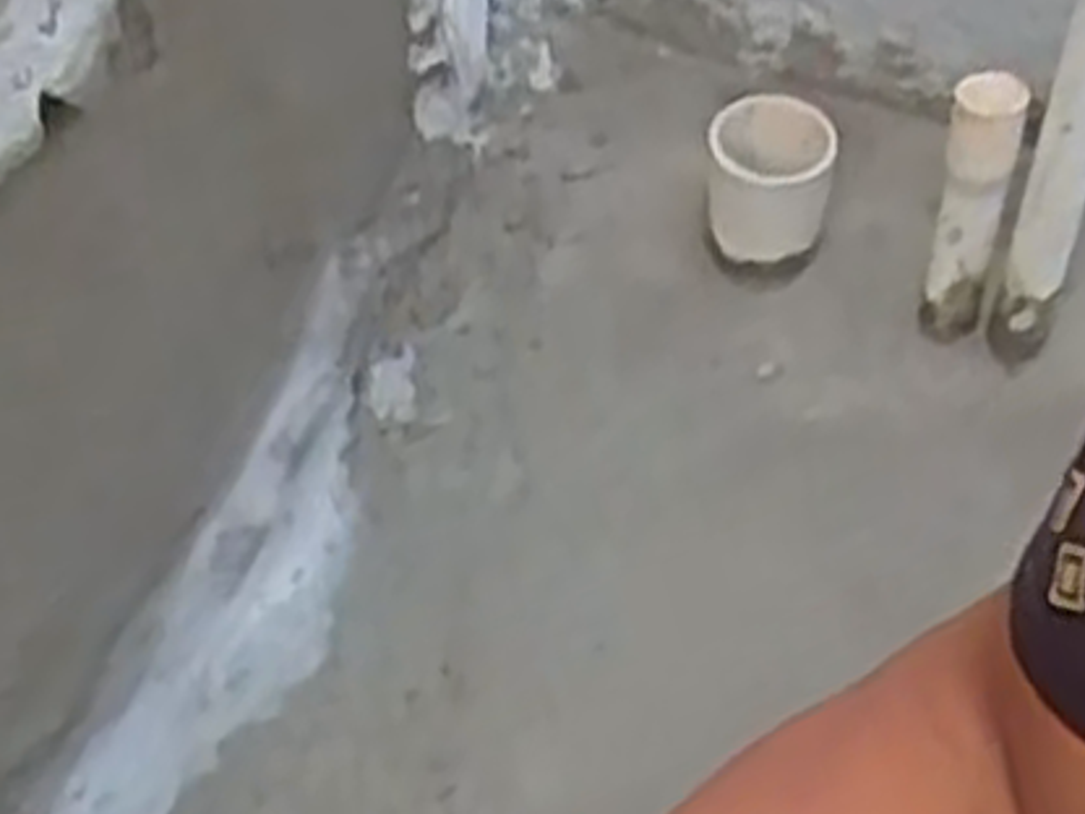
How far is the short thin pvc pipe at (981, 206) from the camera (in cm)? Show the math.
Opposite edges: (998, 70), (938, 338)
Real span ~ 10.1 cm
Apparent span = sqrt((998 - 938)**2 + (338 - 70)**2) = 275 px
Focal length ~ 1960 px
Distance = focal length * real span / apparent span = 1960 * 10.1 / 275 = 72.0 cm
